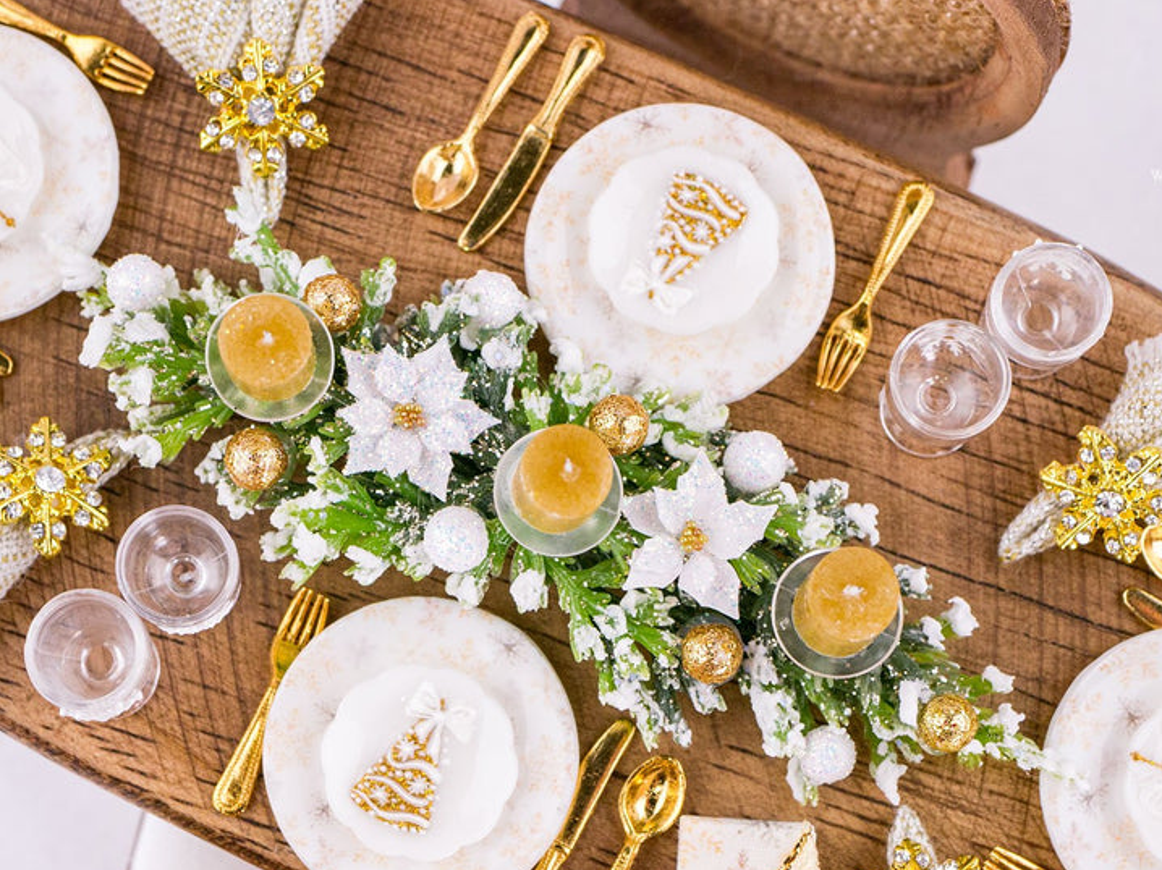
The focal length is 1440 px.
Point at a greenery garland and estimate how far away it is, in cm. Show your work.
Location: (585, 581)
Edges: (89, 290), (1038, 757)
Apparent span = sqrt((1038 - 89)^2 + (757 - 290)^2) = 1058 px
True span ≈ 8.3 cm
Depth = focal length * true span / apparent span = 1440 * 8.3 / 1058 = 11.3 cm
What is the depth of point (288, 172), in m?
0.123
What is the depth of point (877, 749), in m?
0.114
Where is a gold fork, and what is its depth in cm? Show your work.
Location: (279, 662)
Edges: (224, 812), (313, 591)
Apparent span = sqrt((313 - 224)^2 + (812 - 591)^2) = 238 px
True span ≈ 1.9 cm
Depth = focal length * true span / apparent span = 1440 * 1.9 / 238 = 11.5 cm
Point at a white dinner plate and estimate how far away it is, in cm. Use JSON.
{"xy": [429, 647], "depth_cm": 11.6}
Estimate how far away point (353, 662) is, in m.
0.116
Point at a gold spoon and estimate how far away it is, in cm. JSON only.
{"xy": [638, 827], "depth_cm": 11.5}
